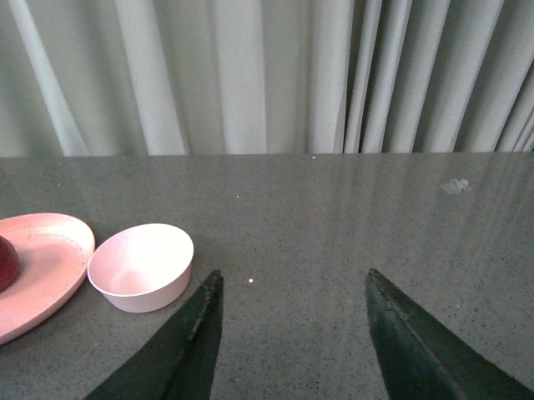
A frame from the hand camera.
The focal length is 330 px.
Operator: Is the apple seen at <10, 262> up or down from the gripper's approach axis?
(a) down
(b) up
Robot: (a)
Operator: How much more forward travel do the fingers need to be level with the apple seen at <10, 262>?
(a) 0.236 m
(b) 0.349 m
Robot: (a)
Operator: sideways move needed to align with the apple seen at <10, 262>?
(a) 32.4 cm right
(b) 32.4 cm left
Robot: (b)
